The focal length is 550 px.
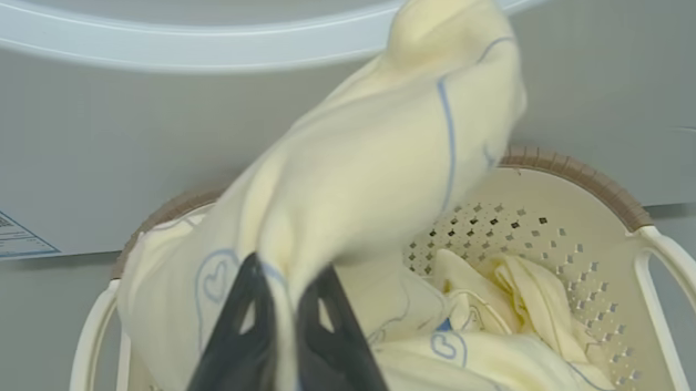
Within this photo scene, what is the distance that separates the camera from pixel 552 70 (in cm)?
26.7

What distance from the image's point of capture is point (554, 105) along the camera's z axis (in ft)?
0.970

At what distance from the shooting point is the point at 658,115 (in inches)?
12.30

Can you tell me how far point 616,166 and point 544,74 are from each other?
0.130 metres

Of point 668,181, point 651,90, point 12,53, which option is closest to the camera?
point 12,53

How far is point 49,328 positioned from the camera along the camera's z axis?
17.10 inches

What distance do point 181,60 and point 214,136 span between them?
6.0 cm

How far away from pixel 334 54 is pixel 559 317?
0.733ft

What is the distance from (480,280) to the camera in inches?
15.00

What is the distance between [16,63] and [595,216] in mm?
309

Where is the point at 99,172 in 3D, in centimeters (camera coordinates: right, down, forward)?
(-15.3, -1.4, 32.5)

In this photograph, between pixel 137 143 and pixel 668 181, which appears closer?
pixel 137 143

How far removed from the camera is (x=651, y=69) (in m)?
0.273

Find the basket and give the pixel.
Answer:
(689, 355)

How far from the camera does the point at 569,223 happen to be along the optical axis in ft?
1.102

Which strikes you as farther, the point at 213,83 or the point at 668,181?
the point at 668,181

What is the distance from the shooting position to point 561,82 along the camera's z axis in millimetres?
277

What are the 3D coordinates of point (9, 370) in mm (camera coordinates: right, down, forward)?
(-276, 145, 421)
